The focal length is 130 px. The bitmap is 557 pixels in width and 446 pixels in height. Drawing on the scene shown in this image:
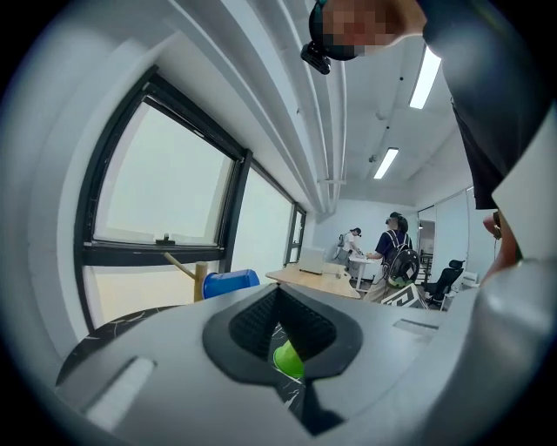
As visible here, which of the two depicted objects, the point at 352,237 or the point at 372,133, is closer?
the point at 372,133

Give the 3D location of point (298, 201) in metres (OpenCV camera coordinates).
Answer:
(0.403, -0.370, 2.659)

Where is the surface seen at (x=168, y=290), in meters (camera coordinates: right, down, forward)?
(-0.680, 0.439, 0.609)

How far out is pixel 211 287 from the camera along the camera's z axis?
0.18m

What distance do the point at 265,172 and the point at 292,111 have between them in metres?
0.73

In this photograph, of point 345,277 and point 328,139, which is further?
point 328,139

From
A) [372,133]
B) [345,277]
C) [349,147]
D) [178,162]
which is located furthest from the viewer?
[349,147]

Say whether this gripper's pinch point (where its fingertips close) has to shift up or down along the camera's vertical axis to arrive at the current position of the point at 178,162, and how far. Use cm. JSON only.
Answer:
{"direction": "up", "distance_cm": 39.7}

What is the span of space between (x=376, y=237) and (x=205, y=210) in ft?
14.54

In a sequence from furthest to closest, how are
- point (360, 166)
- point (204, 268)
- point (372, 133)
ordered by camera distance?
point (360, 166) → point (372, 133) → point (204, 268)

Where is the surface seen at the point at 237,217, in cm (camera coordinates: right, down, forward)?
(-33.3, -1.8, 102.8)

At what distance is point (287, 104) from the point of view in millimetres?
773

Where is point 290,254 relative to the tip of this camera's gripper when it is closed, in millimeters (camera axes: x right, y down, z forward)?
(230, 659, 2476)

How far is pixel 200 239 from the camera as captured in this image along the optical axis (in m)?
0.86

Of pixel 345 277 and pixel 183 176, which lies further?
pixel 345 277

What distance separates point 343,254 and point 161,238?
409.2 centimetres

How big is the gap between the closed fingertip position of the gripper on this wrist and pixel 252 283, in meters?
0.10

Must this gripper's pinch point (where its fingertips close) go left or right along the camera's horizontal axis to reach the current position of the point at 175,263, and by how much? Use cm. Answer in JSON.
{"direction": "left", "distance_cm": 19.0}

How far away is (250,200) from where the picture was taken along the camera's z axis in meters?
1.33

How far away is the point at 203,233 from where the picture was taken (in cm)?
87.9

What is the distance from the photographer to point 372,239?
3.51 m

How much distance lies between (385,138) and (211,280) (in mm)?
3452

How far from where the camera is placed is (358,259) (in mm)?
3007

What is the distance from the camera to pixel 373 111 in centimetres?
154.2

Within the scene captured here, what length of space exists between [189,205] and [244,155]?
61.9 cm

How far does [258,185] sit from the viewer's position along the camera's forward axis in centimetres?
144.0

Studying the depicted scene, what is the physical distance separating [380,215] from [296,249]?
9.640ft
